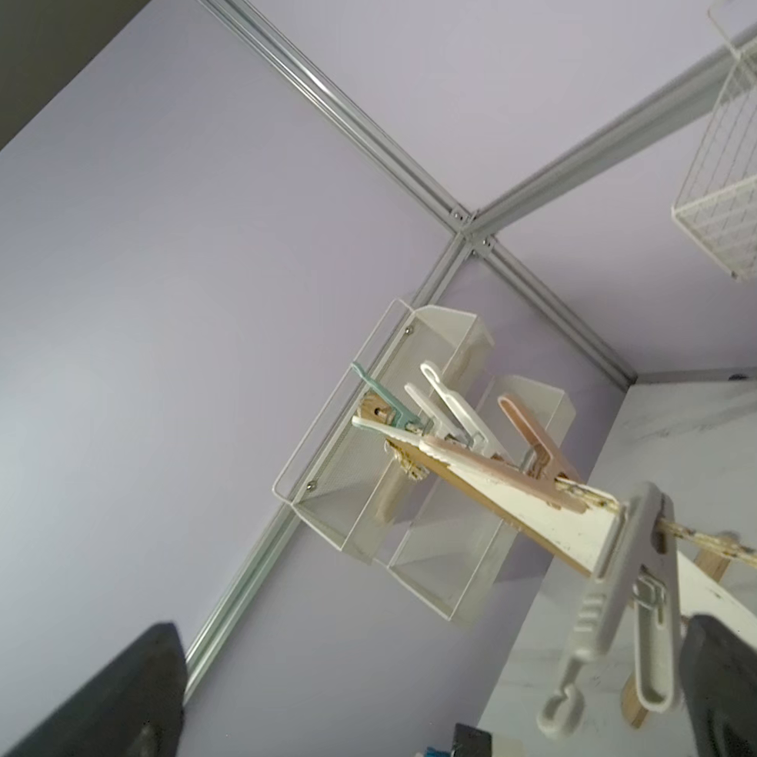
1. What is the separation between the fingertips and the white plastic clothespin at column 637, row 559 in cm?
9.0 centimeters
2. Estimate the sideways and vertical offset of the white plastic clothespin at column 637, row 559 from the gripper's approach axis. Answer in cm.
right: 6.4 centimeters / down: 3.6 centimeters
